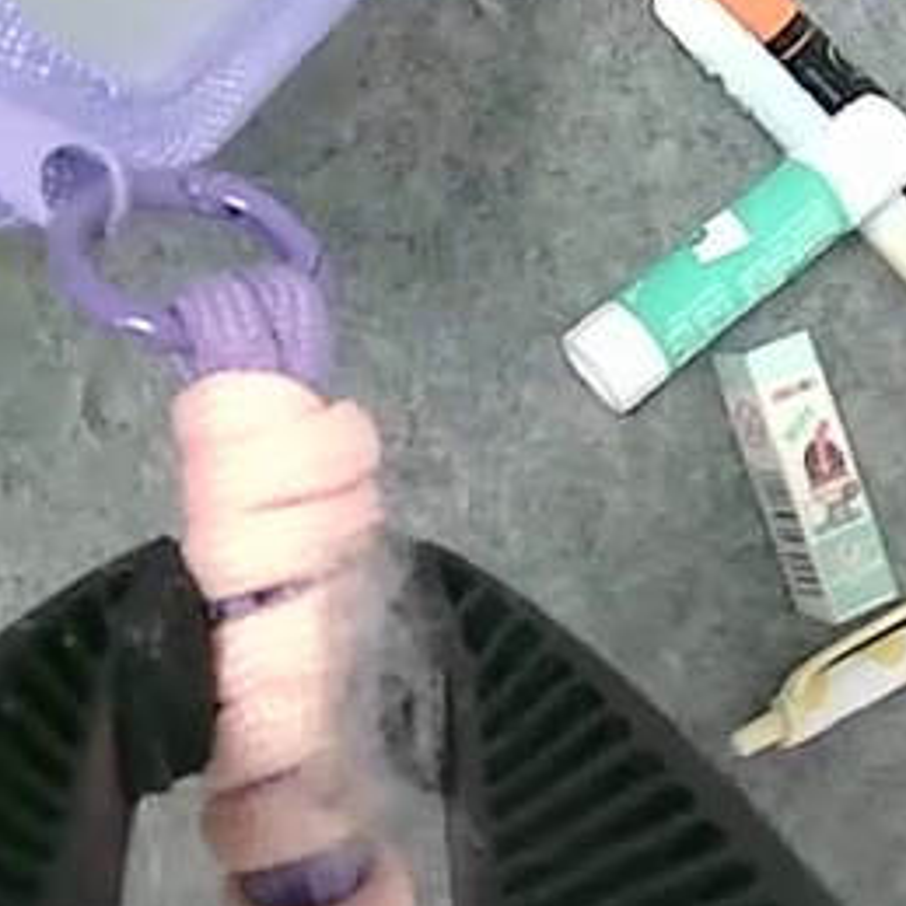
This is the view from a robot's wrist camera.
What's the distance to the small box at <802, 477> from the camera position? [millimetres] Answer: 318 millimetres, roughly.
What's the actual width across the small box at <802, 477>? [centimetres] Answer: Something like 2.1 centimetres.
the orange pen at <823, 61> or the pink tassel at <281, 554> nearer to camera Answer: Going with the pink tassel.
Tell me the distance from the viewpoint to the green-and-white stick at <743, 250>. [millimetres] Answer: Approximately 309 millimetres.
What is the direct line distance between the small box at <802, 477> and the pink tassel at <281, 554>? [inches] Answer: Somewhere around 8.5 inches.
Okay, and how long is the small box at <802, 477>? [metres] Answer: Around 0.058 metres long.
